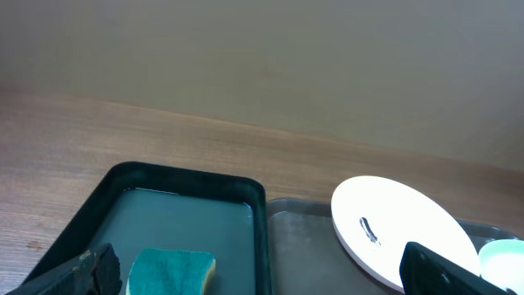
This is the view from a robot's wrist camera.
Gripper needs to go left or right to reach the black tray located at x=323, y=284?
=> Right.
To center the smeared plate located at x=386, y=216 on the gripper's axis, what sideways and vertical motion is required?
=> 18 centimetres to the right / 18 centimetres down.
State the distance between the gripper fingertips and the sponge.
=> 17 centimetres.
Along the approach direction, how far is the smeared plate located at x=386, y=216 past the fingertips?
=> 25 centimetres.
